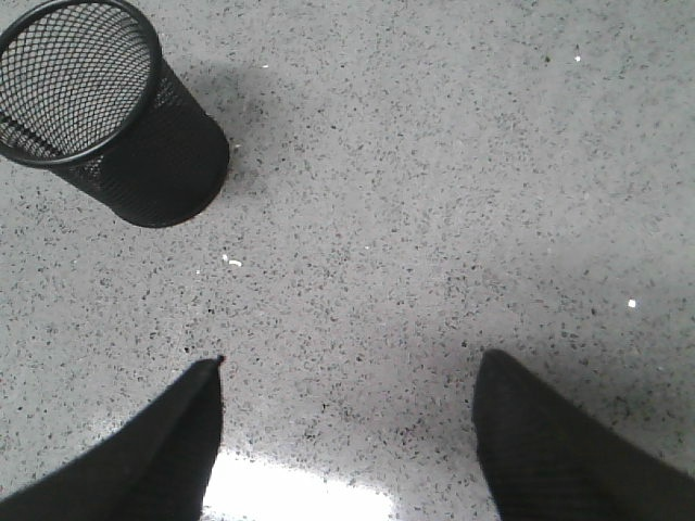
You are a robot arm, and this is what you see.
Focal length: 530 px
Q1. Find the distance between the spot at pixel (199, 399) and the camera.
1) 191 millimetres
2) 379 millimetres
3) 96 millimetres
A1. 3

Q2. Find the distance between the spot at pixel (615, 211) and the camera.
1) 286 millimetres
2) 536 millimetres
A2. 1

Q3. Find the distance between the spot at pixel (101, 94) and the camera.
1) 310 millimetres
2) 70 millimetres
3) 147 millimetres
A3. 1

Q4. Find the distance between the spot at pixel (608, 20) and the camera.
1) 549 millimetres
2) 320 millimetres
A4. 2

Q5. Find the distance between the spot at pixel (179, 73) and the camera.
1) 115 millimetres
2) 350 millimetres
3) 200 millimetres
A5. 2

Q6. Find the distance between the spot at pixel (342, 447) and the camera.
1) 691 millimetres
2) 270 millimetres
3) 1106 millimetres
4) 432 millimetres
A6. 2

